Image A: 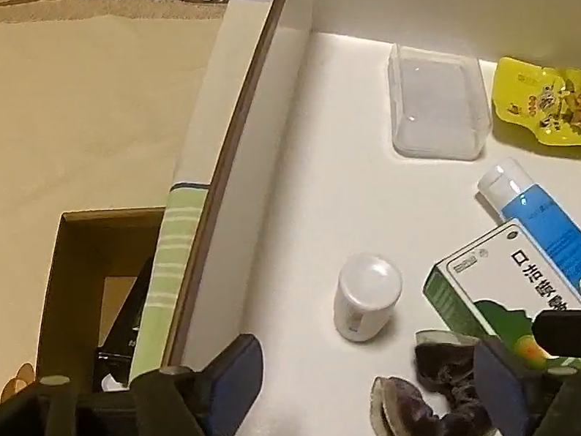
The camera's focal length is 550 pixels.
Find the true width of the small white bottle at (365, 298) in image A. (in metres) 0.026 m
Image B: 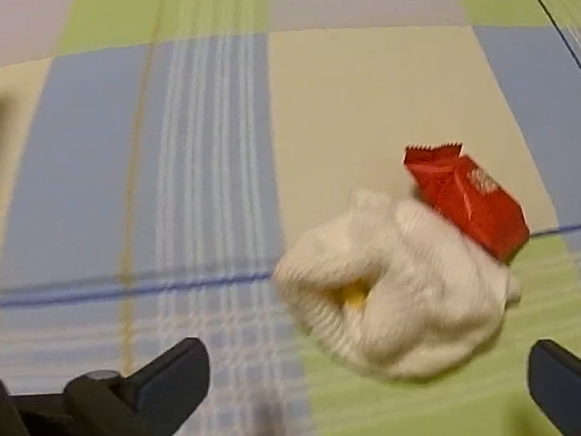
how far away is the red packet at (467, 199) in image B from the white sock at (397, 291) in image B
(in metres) Straight line: 0.072 m.
